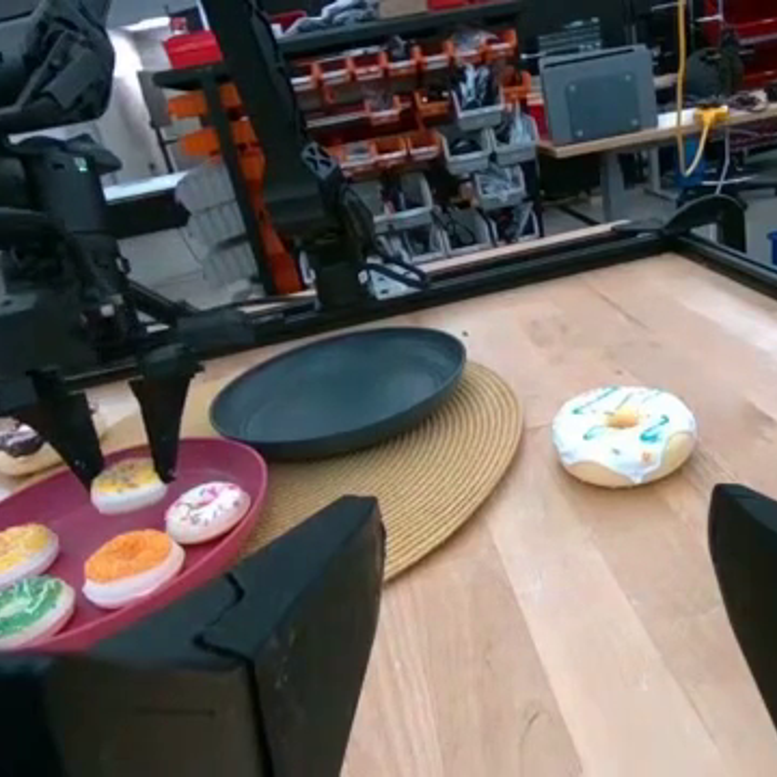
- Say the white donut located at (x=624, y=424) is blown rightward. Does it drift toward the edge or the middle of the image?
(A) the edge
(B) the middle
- (A) the edge
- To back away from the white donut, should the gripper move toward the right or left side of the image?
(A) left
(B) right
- (A) left
